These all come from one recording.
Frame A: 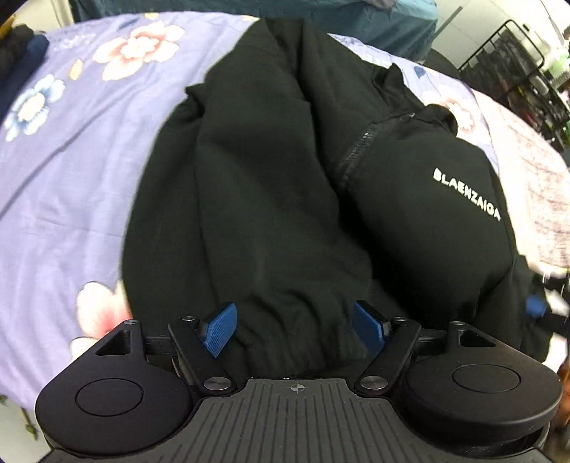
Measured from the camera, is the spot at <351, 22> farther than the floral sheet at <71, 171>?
yes
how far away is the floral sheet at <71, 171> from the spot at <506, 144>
about 812 millimetres
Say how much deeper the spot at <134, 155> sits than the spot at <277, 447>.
about 229 millimetres
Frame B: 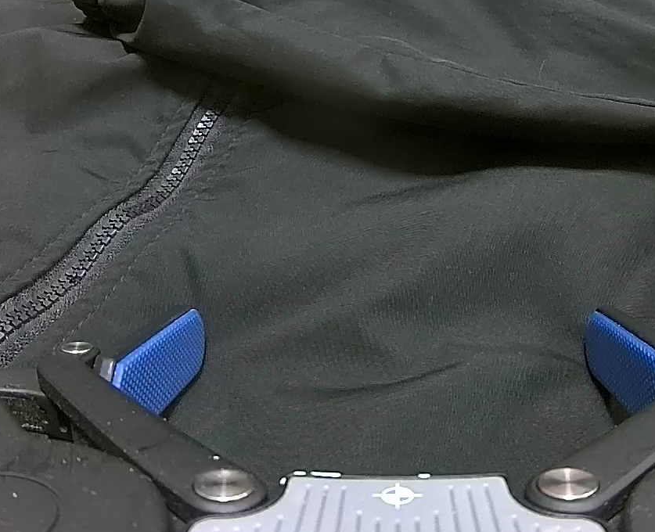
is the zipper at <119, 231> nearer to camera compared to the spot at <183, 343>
no
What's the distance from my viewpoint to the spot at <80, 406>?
about 78 millimetres
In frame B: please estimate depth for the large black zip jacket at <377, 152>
about 191 millimetres
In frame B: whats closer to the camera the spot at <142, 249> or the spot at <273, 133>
the spot at <142, 249>
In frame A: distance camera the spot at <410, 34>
about 657 millimetres
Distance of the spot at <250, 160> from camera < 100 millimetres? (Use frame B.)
no
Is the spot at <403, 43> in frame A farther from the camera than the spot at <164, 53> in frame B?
yes
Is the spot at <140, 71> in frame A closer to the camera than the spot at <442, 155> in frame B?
no
